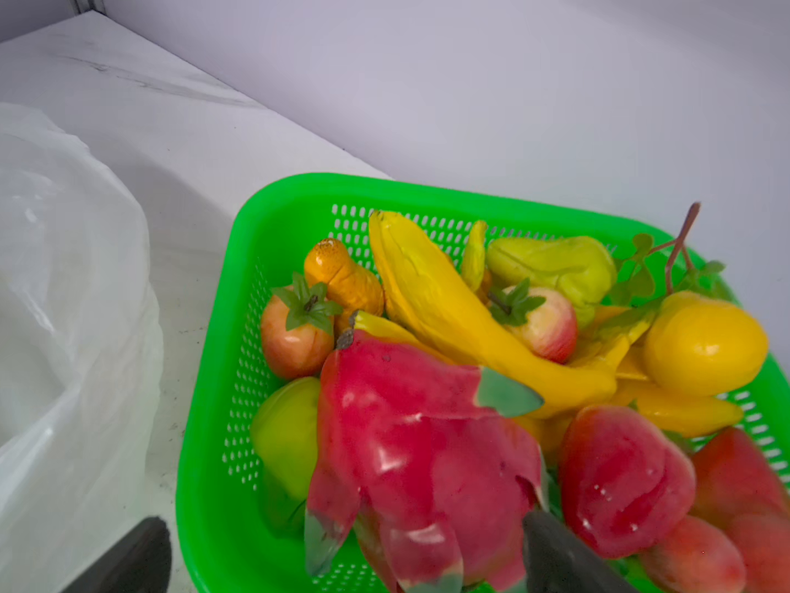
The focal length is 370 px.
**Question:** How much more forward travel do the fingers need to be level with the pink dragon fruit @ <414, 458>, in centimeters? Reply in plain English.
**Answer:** The fingertips would draw even with the pink dragon fruit @ <414, 458> after a forward move of 4.0 cm.

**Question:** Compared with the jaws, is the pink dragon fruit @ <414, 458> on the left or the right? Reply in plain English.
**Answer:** Aligning the TCP with the pink dragon fruit @ <414, 458> requires a shift to the right.

